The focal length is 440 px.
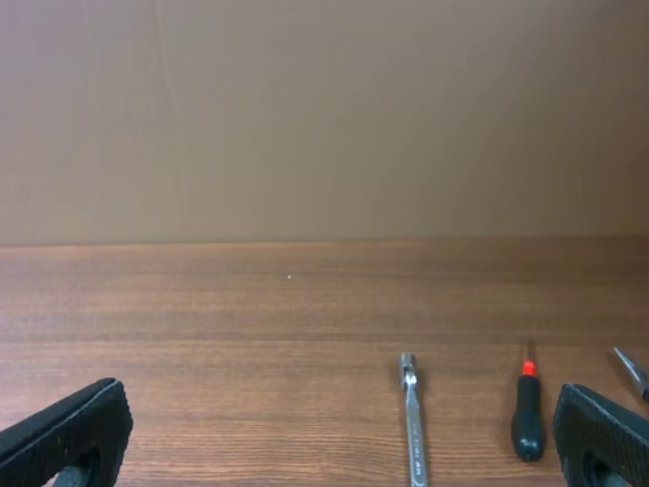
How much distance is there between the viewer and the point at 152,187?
62.0cm

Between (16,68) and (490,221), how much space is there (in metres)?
0.655

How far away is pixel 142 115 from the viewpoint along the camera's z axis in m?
0.578

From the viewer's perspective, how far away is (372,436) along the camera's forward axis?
319mm

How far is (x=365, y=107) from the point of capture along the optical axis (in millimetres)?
564

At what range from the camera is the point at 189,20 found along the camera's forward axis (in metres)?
0.527

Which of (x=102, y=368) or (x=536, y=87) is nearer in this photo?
(x=102, y=368)

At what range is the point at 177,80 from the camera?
21.92 inches

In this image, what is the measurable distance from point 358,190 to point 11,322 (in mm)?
435

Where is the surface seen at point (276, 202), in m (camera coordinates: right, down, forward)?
(-0.067, -0.058, 0.623)

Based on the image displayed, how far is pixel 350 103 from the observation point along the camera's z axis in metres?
0.562

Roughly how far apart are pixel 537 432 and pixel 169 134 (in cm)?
53.3

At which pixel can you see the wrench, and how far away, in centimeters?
(413,420), 32.5 centimeters

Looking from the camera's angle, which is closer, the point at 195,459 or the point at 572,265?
the point at 195,459

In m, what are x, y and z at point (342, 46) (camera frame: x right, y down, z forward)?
(0.023, -0.241, 0.534)

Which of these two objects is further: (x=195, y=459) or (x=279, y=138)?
(x=279, y=138)

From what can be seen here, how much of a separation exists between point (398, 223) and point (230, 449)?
401 millimetres

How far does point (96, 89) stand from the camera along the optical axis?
1.854ft
